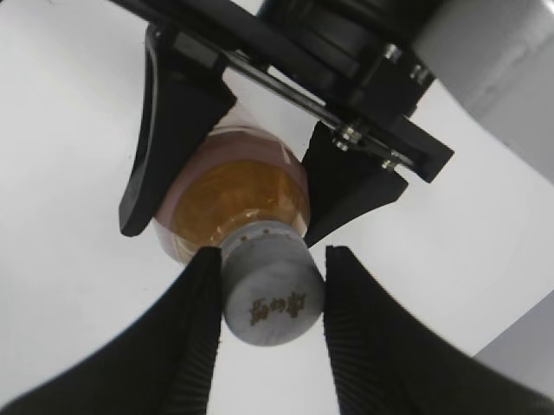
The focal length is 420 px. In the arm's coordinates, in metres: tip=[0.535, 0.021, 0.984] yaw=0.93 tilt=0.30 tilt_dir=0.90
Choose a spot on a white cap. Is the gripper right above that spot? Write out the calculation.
White cap: pixel (273, 293)
Going straight down, the gripper lands at: (274, 280)
Error right in the picture ≈ -0.003 m
Error up in the picture ≈ 0.000 m
Picture right, in the arm's axes = (cos(yaw), sin(yaw)) = (cos(0.93), sin(0.93)) = (0.598, 0.802)
Picture up, in the arm's axes = (-sin(yaw), cos(yaw)) = (-0.802, 0.598)
Move = error right × picture right + error up × picture up = -0.003 × (0.598, 0.802) + 0.000 × (-0.802, 0.598) = (-0.002, -0.002) m
Goal = tip + move = (0.535, 0.021) + (-0.002, -0.002) = (0.533, 0.019) m
Length of the move = √((-0.002)² + (-0.002)²) = 0.003 m
Lined up (within 0.02 m)? 0.003 < 0.02, so yes
